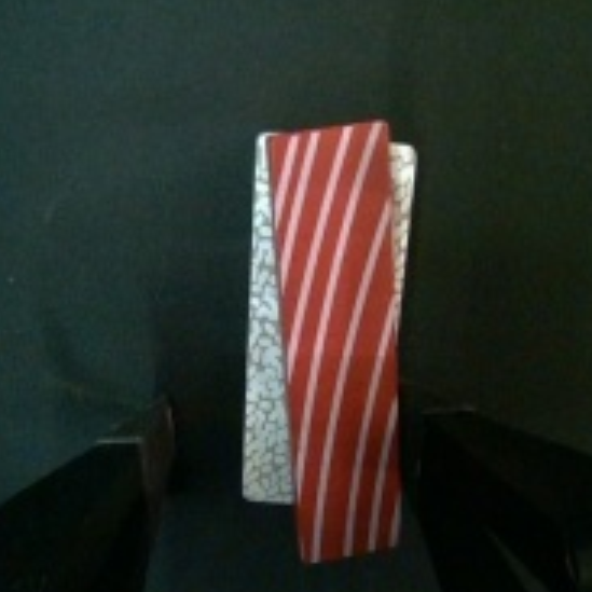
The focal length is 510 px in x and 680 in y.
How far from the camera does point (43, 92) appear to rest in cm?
13.3

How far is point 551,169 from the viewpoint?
0.144m

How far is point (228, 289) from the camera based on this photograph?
14.5 centimetres

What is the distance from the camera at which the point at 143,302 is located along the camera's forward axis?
145mm

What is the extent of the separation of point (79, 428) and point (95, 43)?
0.083 meters

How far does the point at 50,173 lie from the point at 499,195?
0.408 ft

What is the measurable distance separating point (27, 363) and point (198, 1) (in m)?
0.092

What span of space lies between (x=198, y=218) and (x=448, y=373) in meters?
0.081

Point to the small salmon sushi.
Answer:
(341, 338)

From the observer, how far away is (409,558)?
163 mm

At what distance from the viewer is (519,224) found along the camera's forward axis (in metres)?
0.146

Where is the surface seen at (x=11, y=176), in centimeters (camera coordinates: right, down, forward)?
(-7.9, -2.5, 13.7)

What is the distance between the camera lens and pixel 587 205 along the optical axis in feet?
0.479

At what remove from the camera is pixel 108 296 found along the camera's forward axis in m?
0.144

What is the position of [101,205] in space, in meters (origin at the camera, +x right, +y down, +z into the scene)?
(-0.054, -0.019, 0.140)
